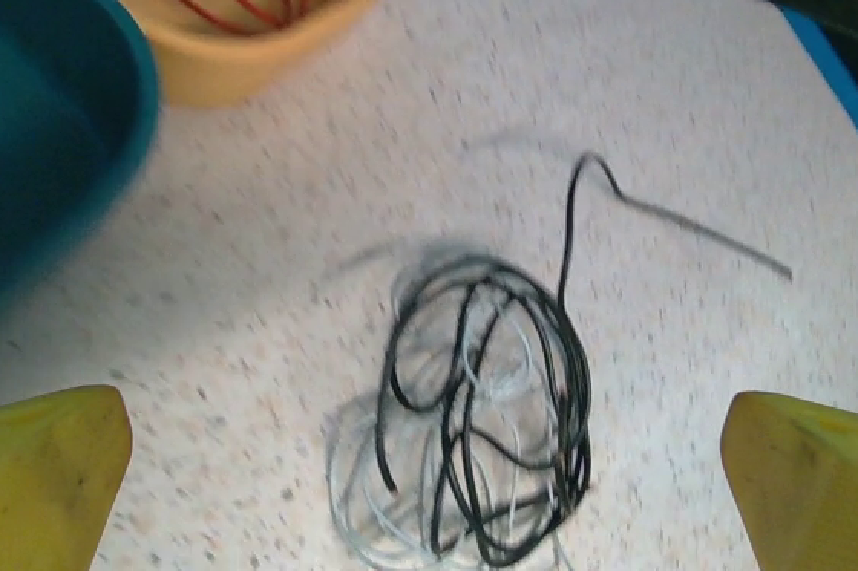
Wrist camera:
Q1. How far are you from the deep teal plastic tray seen at column 39, row 66? Measure from the fingertips.
(A) 140 mm
(B) 93 mm
(C) 210 mm
A1. C

